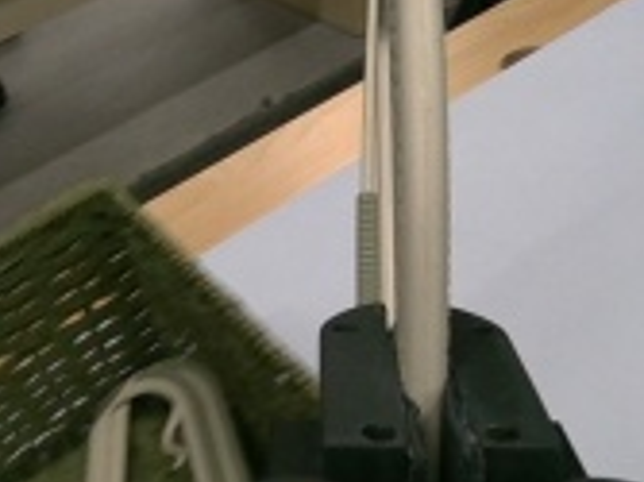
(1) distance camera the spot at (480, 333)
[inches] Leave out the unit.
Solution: 4.0
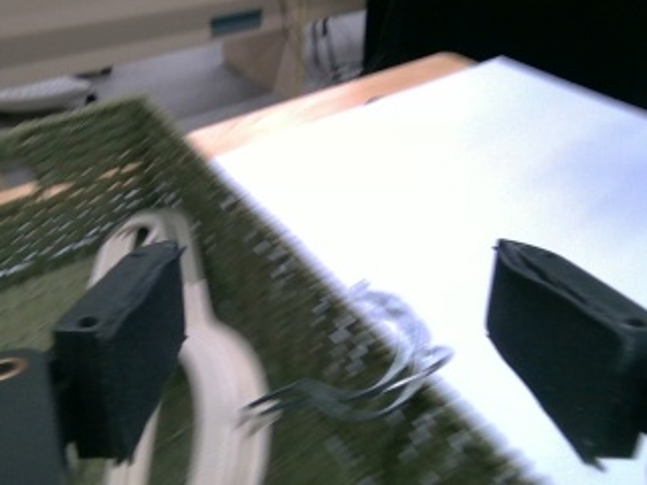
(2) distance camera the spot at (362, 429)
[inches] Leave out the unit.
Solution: 8.8
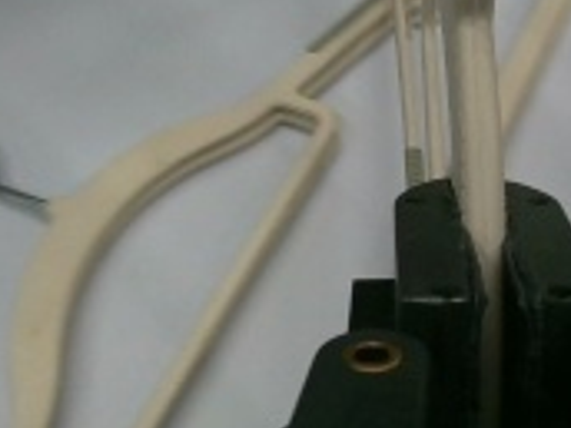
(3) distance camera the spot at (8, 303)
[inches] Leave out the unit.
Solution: 9.8
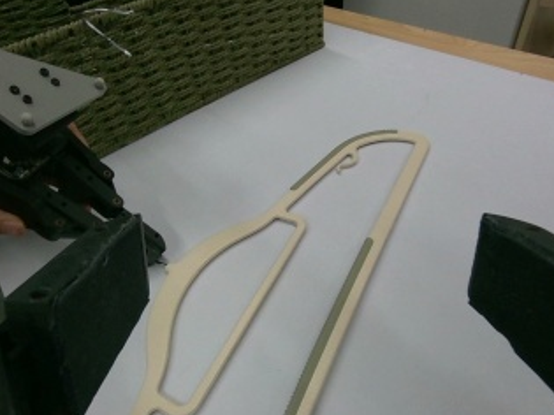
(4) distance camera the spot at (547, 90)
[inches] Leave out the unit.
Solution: 14.5
